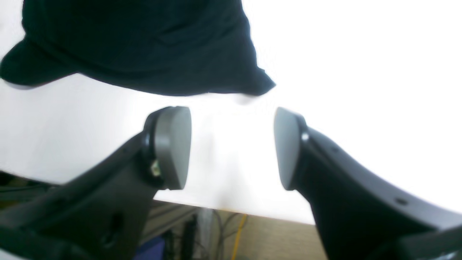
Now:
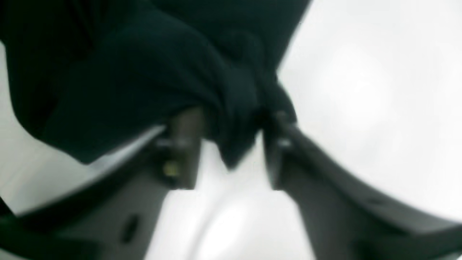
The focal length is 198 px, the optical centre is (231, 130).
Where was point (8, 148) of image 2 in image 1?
[19, 124]
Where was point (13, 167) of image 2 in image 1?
[31, 139]
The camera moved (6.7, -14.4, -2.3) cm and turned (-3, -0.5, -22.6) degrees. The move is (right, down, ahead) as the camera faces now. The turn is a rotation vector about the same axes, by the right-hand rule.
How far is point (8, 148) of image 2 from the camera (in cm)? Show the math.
Same point in image 1: (19, 124)
Lens distortion: too large to triangulate
Estimated depth ≈ 26.0 cm
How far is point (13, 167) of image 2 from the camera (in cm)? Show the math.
Same point in image 1: (31, 139)
Lens distortion: too large to triangulate
Estimated depth ≈ 25.7 cm
